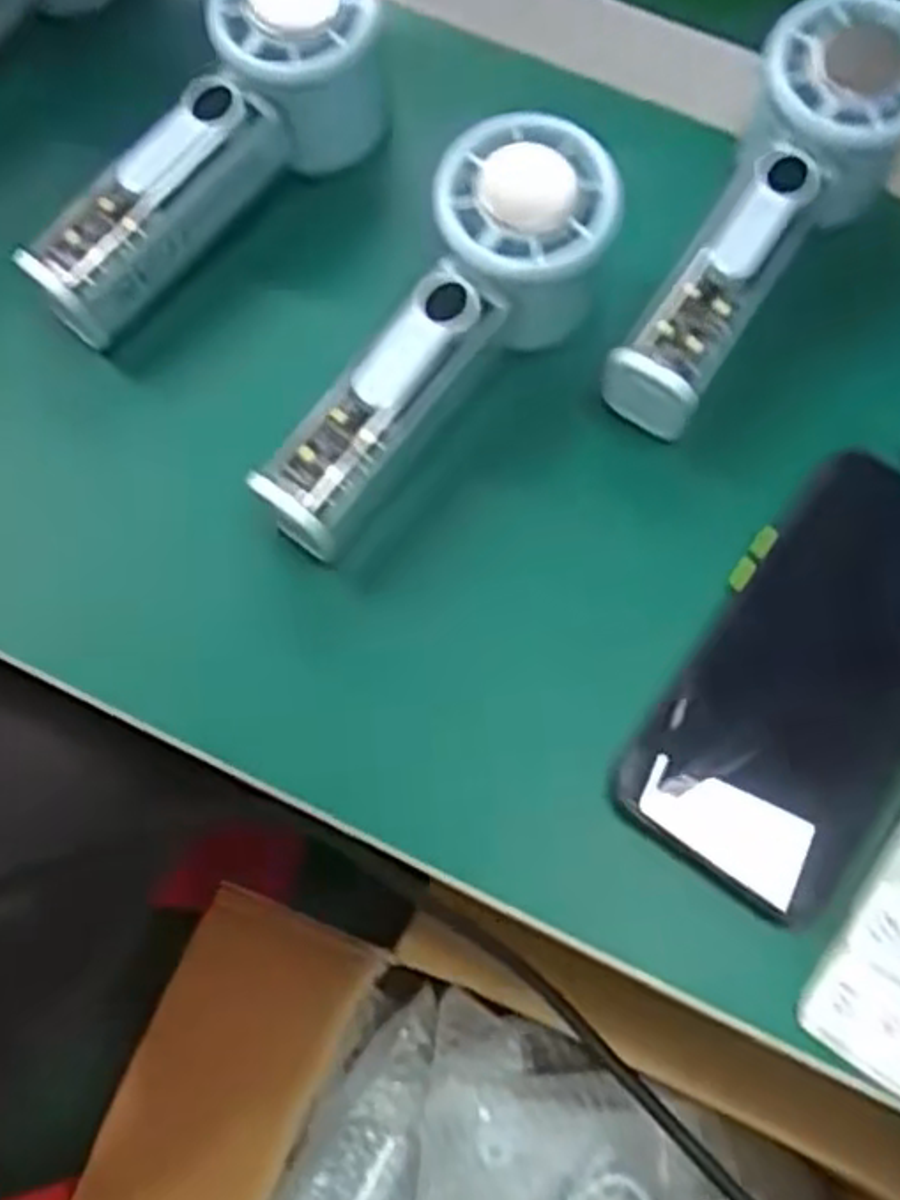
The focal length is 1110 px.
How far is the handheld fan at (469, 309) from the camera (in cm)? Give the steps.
Edges: (579, 126), (317, 562)
Physical size ≈ 16.4 cm
Size in the image = √((579 - 317)² + (562 - 126)²) = 509 px
Distance from the camera = focal length × physical size / size in the image = 1110 × 16.4 / 509 = 35.8 cm
